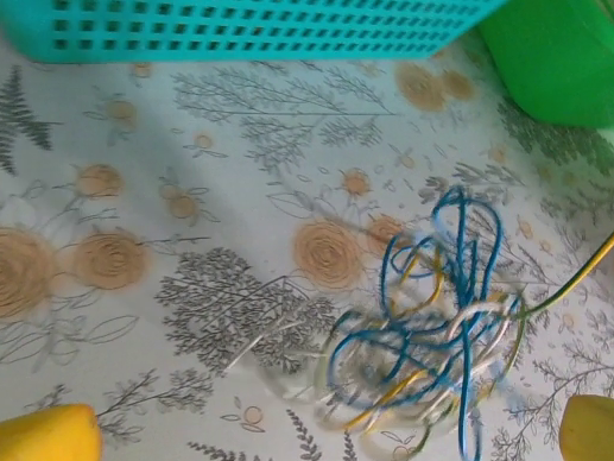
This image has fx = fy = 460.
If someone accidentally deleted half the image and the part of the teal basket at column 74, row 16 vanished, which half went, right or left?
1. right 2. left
2. left

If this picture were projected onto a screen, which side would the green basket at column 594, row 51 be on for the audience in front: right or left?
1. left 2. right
2. right

